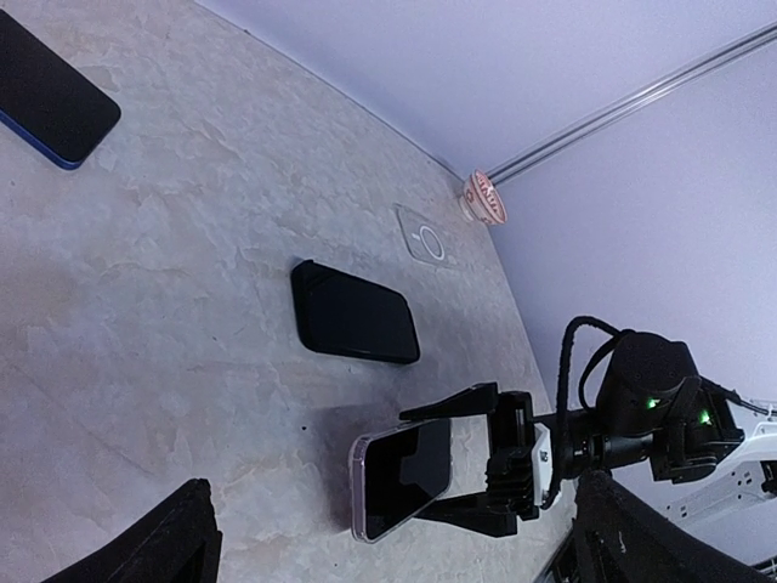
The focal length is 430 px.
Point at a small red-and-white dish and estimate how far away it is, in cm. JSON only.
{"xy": [481, 203], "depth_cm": 74.6}
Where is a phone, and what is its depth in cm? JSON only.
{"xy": [401, 464], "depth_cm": 29.0}
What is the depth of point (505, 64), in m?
0.64
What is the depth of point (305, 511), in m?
0.25
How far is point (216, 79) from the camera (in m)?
0.35
